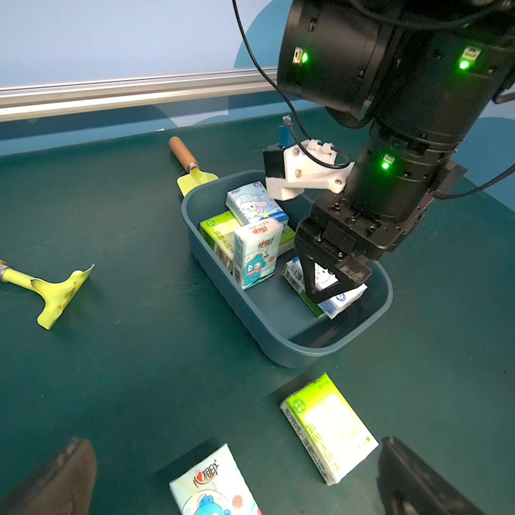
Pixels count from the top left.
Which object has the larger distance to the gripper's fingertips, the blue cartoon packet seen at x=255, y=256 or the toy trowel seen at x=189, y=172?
The toy trowel
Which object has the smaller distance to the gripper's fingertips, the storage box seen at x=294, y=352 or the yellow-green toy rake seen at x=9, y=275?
The storage box
